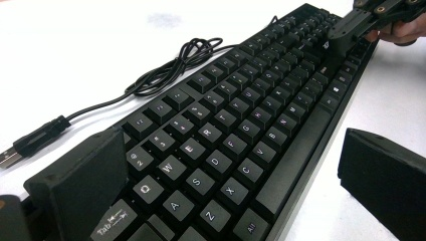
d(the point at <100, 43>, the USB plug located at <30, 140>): 0.140 metres
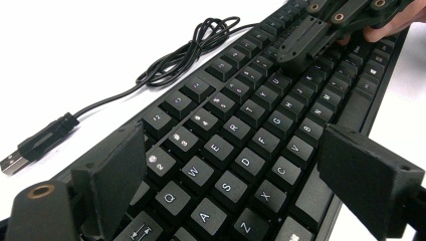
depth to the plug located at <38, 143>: 0.130 metres
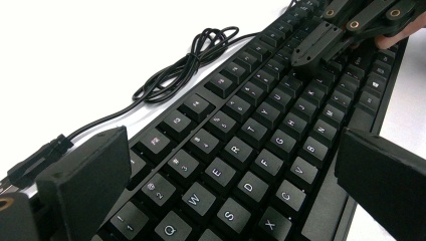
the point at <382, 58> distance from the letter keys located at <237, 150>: 0.187 metres
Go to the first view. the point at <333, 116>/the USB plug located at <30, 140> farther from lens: the point at <333, 116>
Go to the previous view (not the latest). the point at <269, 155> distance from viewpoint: 0.130 metres
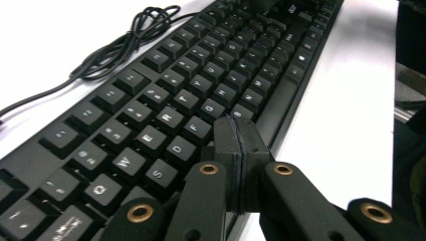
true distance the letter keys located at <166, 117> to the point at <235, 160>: 0.082 metres
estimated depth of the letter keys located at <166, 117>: 0.143 metres
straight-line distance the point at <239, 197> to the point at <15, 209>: 0.105 metres
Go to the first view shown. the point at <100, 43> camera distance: 0.245 metres
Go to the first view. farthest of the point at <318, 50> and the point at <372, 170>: the point at <318, 50>
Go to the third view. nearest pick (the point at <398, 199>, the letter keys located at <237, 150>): the point at <398, 199>
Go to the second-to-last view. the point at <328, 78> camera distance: 0.182 metres
